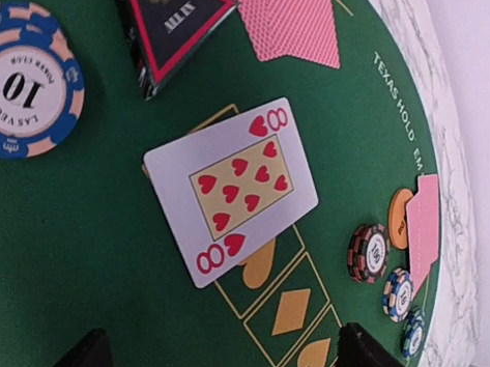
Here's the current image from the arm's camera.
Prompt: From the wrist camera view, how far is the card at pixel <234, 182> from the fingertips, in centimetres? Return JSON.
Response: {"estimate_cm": 8.3}

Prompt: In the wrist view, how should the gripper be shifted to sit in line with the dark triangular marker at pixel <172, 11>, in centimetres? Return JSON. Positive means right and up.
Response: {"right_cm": -2.1, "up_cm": 8.5}

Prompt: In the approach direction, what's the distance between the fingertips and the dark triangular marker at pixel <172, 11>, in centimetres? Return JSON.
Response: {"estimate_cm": 8.9}

